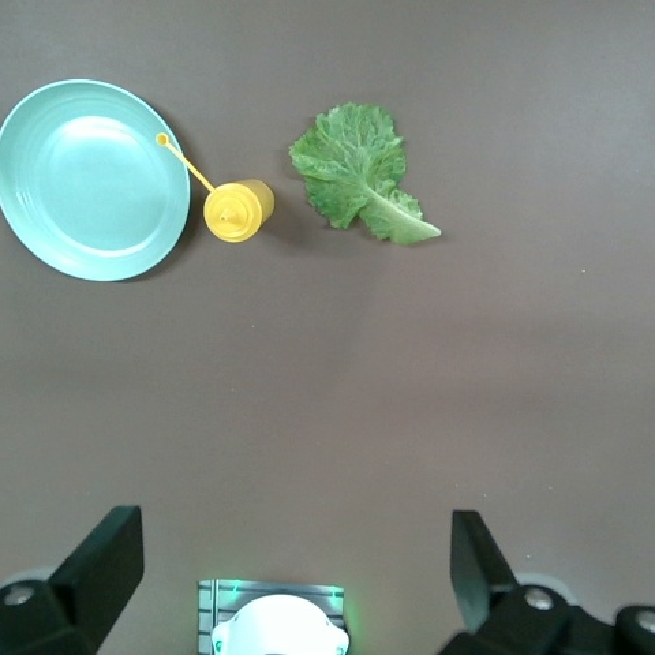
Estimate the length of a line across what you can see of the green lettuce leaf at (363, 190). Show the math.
True size ~ 13.9 cm
Edge pixels: (330, 111), (383, 238)
Size in the image = sqrt((383 - 330)**2 + (238 - 111)**2) = 138 px
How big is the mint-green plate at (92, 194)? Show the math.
True size ~ 19.5 cm
Edge pixels: (25, 245), (156, 115)
Size in the image = sqrt((156 - 25)**2 + (245 - 115)**2) = 185 px
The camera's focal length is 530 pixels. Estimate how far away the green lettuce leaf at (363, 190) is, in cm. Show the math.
Distance from the camera = focal length * true size / size in the image = 530 * 13.9 / 138 = 53.4 cm
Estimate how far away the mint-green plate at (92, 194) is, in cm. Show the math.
Distance from the camera = focal length * true size / size in the image = 530 * 19.5 / 185 = 55.9 cm
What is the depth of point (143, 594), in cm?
71.3
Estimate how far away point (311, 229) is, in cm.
57.9
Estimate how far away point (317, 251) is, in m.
0.59
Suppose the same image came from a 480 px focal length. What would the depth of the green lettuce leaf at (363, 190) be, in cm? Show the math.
Distance from the camera = focal length * true size / size in the image = 480 * 13.9 / 138 = 48.3 cm
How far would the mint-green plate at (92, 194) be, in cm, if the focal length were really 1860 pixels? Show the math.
Distance from the camera = focal length * true size / size in the image = 1860 * 19.5 / 185 = 196.1 cm
